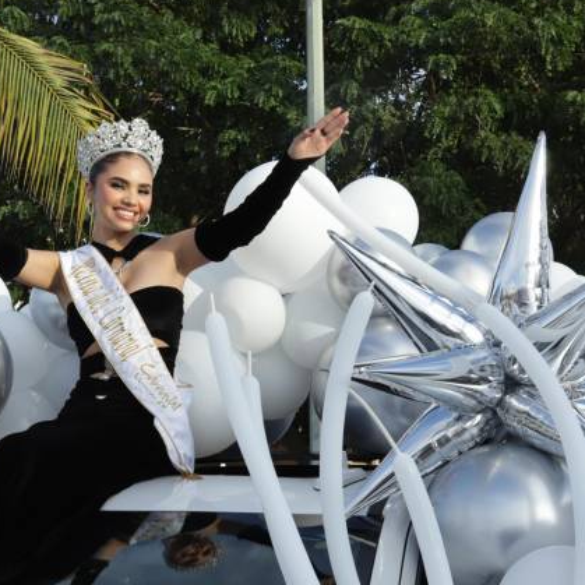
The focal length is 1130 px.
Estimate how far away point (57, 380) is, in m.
3.664
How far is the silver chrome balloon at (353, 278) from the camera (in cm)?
312.9
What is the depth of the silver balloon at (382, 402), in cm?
292.4
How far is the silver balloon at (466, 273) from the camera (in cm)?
317.0
